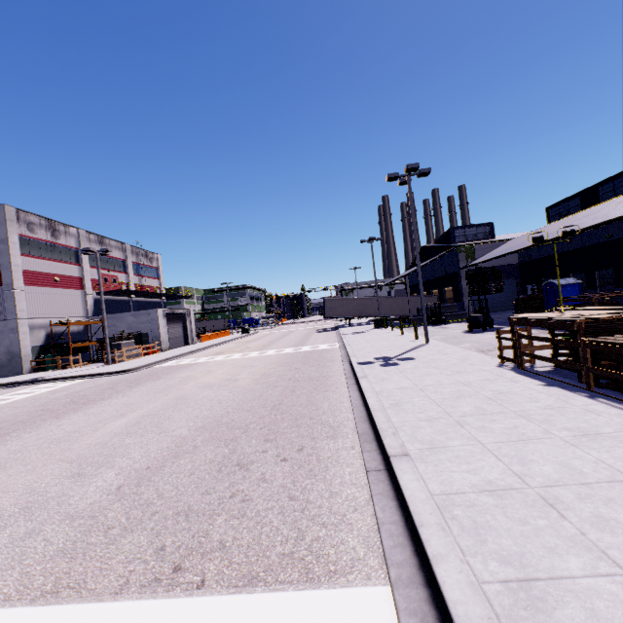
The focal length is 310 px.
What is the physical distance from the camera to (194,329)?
141ft

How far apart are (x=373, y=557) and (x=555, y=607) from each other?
166cm

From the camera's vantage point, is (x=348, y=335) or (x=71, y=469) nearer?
(x=71, y=469)

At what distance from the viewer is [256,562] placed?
362 cm

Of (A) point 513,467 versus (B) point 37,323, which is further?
(B) point 37,323

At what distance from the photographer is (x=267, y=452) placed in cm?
654

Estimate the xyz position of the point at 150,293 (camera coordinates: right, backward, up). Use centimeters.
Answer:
(-2192, -4238, 245)

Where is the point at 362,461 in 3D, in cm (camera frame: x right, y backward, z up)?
(93, -566, -273)

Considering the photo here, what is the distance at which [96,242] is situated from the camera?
124 ft

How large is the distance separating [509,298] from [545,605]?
37124 millimetres

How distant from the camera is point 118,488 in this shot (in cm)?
573

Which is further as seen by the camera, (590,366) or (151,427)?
(151,427)

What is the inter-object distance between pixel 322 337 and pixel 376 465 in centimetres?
2795

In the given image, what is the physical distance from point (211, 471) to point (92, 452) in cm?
390

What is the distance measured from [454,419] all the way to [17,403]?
19.8 m

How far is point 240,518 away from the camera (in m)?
4.45

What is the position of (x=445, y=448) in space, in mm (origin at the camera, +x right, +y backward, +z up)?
(2263, -5266, -2312)

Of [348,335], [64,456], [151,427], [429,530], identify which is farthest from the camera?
[348,335]

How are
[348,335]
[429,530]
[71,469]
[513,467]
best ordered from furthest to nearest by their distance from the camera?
[348,335] > [71,469] > [513,467] > [429,530]

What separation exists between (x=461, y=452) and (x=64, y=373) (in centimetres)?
2922

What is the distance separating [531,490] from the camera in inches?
155

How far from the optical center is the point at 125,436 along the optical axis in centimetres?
856

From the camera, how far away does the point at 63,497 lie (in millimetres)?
5609
